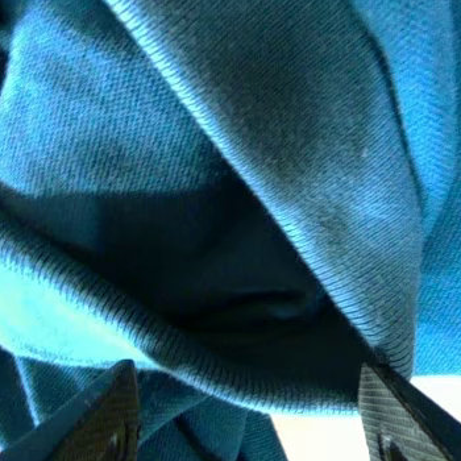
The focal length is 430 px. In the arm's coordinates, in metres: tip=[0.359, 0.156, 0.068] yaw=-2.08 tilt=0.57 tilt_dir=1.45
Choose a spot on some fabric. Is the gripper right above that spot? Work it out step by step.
Fabric: pixel (253, 111)
Going straight down, the gripper lands at: (267, 367)
Gap right in the picture ≈ -0.012 m
Gap up in the picture ≈ 0.053 m
Picture right, in the arm's axes = (cos(yaw), sin(yaw)) = (cos(-2.08), sin(-2.08)) = (-0.487, -0.873)
Picture up, in the arm's axes = (-sin(yaw), cos(yaw)) = (0.873, -0.487)
Move = gap right × picture right + gap up × picture up = -0.012 × (-0.487, -0.873) + 0.053 × (0.873, -0.487) = (0.052, -0.015) m
New position = tip + move = (0.359, 0.156) + (0.052, -0.015) = (0.411, 0.141) m
Length of the move = √(0.052² + (-0.015)²) = 0.054 m
Lined up (within 0.02 m)? 0.054 ≥ 0.02, so no
